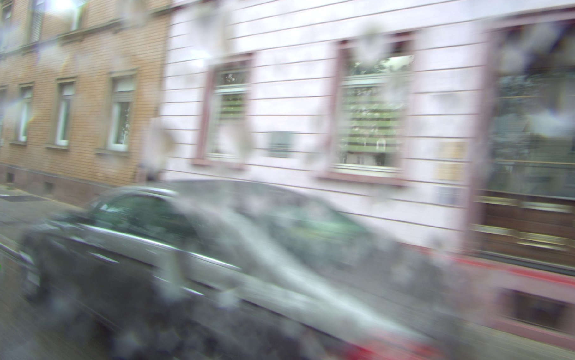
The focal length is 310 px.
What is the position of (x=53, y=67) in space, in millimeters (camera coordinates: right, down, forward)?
(-7369, -3407, 10021)

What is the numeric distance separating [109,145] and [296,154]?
5.81 m

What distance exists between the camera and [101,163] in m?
8.12

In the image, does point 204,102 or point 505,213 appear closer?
point 505,213

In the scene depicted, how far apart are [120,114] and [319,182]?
21.0 ft

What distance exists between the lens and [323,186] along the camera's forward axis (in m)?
4.77

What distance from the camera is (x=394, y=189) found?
4.21m

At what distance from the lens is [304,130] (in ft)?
16.5

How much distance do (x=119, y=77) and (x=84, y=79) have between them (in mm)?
1600

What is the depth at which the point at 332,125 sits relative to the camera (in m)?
4.80

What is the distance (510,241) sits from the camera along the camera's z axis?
3675mm

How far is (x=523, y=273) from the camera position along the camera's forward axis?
3.44 m

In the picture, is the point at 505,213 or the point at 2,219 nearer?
the point at 505,213

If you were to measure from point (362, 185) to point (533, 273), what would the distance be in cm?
217

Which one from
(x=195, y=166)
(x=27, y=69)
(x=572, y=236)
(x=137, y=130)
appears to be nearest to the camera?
(x=572, y=236)

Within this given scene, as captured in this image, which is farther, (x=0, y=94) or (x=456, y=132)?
(x=0, y=94)

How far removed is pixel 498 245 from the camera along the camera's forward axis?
3.73 meters

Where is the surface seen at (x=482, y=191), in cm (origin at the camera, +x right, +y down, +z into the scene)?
(240, 13, 379)

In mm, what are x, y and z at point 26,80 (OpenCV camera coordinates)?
(-9099, -3341, 11077)

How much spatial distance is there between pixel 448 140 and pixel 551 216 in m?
1.37

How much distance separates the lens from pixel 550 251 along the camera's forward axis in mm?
3459

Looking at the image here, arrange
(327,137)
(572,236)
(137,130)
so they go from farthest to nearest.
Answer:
1. (137,130)
2. (327,137)
3. (572,236)

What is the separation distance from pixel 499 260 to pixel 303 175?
9.20 ft
